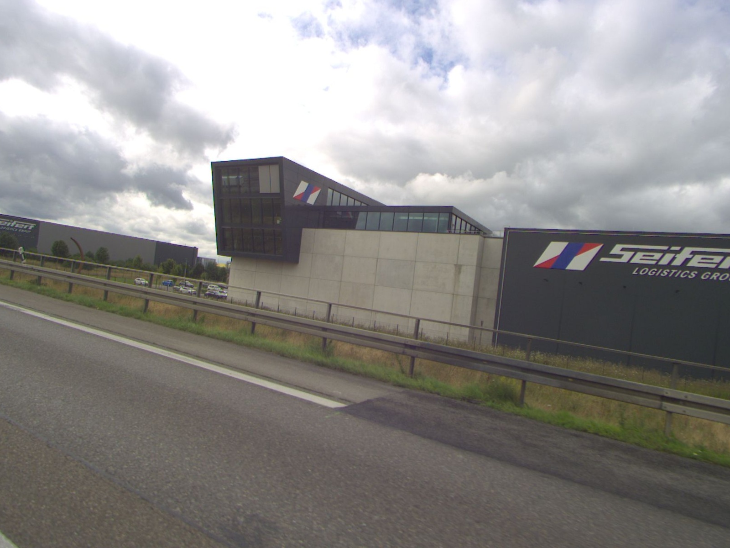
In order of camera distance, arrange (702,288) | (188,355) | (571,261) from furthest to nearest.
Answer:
(571,261) > (702,288) > (188,355)

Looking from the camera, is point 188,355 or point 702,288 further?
point 702,288

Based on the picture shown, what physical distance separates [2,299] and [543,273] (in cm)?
5632

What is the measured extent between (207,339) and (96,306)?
485 centimetres

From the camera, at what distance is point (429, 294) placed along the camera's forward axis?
6471cm

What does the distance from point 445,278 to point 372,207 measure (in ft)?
67.3

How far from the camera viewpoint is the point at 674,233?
51290 mm

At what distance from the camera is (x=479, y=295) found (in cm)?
6362

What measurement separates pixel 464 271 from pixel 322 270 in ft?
78.3

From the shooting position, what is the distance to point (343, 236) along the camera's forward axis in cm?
7280

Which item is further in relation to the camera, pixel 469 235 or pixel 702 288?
pixel 469 235

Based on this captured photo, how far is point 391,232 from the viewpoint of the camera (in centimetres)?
6848

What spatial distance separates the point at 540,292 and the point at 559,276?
277cm

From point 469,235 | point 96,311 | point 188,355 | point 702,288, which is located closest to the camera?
point 188,355

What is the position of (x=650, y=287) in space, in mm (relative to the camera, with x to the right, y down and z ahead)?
(31799, 1448, 51991)

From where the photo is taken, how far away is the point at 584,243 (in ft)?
182

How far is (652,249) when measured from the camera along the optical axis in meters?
52.2

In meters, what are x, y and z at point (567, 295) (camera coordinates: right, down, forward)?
(24.56, 2.49, 56.08)

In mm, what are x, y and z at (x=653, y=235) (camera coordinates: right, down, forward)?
(32160, -4076, 52228)

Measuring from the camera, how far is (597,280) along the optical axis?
179 ft

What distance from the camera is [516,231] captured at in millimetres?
59696

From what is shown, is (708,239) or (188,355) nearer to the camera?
(188,355)

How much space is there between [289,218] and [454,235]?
26999 mm
